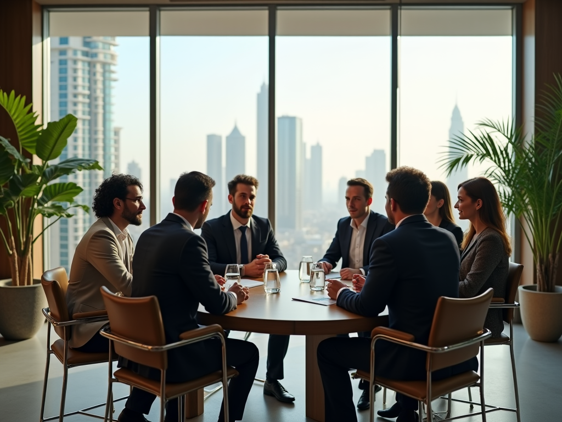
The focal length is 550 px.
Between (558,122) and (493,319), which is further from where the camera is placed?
(558,122)

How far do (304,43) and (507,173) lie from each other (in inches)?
99.5

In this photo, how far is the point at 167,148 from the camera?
607 cm

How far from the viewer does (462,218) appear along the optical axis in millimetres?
3559

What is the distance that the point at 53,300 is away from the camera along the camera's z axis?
9.20 ft

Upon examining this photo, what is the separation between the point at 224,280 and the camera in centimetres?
326

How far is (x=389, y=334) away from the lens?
2.45 metres

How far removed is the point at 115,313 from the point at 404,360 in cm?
132

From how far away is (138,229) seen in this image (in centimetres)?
612

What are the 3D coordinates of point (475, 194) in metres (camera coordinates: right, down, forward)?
(1.23, -0.10, 3.46)

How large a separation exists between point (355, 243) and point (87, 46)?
387 cm

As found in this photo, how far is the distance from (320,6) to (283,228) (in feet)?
8.04

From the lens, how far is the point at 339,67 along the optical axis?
19.6ft

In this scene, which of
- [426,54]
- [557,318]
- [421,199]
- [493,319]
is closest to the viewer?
[421,199]

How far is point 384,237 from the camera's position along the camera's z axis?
8.45 feet

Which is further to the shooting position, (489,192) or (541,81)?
(541,81)

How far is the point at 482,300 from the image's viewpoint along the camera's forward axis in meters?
2.46

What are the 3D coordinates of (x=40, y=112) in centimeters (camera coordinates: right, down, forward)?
(-263, -107, 598)

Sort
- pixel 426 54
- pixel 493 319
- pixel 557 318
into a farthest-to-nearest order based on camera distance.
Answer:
1. pixel 426 54
2. pixel 557 318
3. pixel 493 319

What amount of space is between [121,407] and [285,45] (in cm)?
406

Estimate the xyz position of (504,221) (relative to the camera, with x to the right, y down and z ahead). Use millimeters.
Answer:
(1400, 64, 3432)

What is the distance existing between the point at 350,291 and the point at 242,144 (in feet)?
11.6

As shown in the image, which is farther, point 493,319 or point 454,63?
point 454,63
